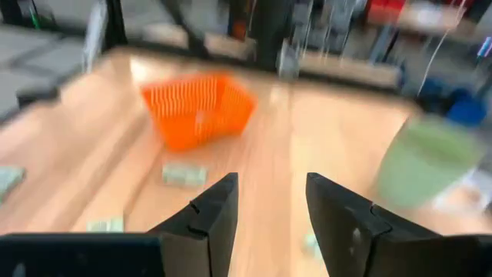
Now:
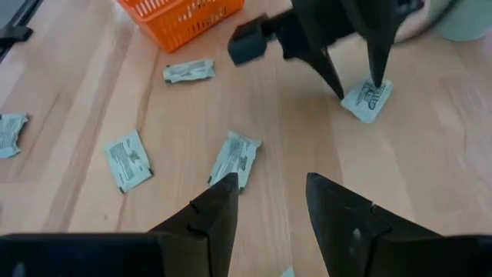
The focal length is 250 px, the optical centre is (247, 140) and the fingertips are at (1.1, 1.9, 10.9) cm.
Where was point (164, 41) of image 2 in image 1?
[172, 140]
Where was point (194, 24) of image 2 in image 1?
[201, 135]
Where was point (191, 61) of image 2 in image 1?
[188, 164]
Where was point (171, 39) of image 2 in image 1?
[178, 140]
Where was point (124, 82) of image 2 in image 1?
[124, 167]
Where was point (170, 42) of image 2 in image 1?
[176, 142]
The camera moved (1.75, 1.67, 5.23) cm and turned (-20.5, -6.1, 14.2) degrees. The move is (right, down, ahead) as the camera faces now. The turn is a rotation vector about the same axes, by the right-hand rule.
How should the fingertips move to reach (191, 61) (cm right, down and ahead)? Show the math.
In image 1: (188, 164)
Lens distortion: small
Corrected for the turn = (188, 164) rotated by (20.5, 6.1, -14.2) degrees = (211, 85)
Disparity in y = 85 − 61 = 24 px
Pixels from centre = 85 − 140 = -55 px
Depth = (focal length × move down − pixels from centre × move ahead) ÷ disparity = (250 × 1.67 − (-55) × 5.23) ÷ 24 = (417.5 − (-287.65)) ÷ 24 = 705.15 ÷ 24 = 29.4 cm
Right of the camera = (x − centre x) × depth ÷ focal length = (191 − 247) × 29.4 ÷ 250 = -6.6 cm
Down from the camera = (y − centre y) × depth ÷ focal length = (61 − 140) × 29.4 ÷ 250 = -9.3 cm
Offset = (right, down, depth) − fingertips = (-6.6, -9.3, 29.4) − (1.1, 1.9, 10.9) = (-7.7, -11.2, 18.5) cm
Between the fingers? no
